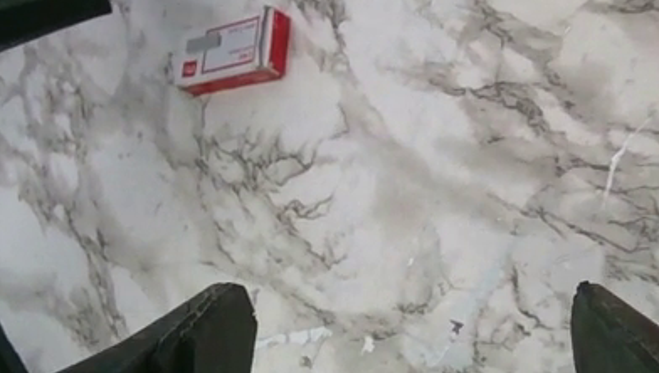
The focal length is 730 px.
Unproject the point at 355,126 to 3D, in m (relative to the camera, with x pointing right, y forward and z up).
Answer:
(0.014, 0.371, 0.030)

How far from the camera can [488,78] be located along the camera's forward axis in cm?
32.9

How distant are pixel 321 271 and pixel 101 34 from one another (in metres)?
0.268

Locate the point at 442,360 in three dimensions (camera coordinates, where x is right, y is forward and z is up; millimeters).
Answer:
(49, 311, -75)

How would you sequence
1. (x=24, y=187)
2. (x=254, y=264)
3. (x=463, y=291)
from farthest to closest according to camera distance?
(x=24, y=187), (x=254, y=264), (x=463, y=291)

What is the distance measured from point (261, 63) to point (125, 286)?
0.525 ft

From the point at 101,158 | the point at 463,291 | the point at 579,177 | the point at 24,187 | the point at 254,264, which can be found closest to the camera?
the point at 579,177

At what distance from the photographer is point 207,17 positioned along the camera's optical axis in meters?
0.462

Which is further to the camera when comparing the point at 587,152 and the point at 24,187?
the point at 24,187

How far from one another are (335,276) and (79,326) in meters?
0.197

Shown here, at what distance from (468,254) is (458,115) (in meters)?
0.066

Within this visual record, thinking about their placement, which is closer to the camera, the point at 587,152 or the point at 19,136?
the point at 587,152

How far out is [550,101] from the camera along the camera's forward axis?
0.307 meters

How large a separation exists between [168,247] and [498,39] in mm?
224

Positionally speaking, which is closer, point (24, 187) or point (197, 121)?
point (197, 121)

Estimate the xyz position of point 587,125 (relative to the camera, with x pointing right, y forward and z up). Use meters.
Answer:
(0.108, 0.294, 0.026)

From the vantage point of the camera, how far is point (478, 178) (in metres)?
0.321

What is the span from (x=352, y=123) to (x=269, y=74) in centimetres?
6.3

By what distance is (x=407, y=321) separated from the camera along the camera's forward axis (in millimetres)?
327

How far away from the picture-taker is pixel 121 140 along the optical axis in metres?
0.488

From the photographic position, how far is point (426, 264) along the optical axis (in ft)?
1.076

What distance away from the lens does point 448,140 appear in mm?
335

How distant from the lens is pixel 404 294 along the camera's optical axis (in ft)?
1.086
